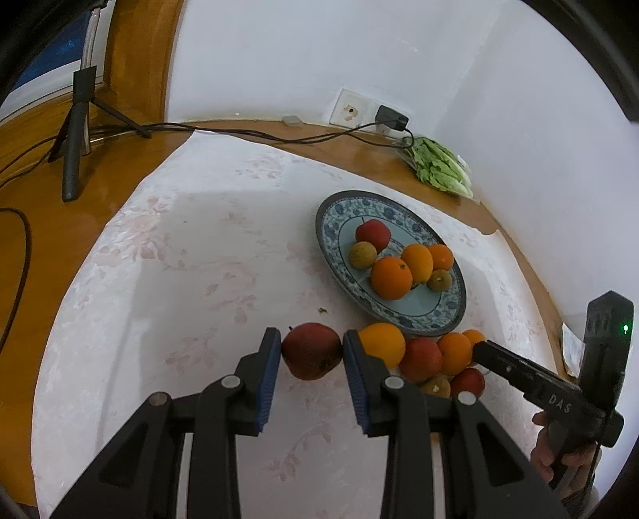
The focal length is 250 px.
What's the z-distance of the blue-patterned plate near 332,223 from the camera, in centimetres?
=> ~22.4 centimetres
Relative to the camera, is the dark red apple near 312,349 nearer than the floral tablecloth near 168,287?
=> yep
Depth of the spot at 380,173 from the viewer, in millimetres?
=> ~384 millimetres
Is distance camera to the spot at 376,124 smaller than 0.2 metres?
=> nope
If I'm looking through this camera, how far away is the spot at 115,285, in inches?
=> ~5.0 inches
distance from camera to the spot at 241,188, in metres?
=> ~0.227 metres
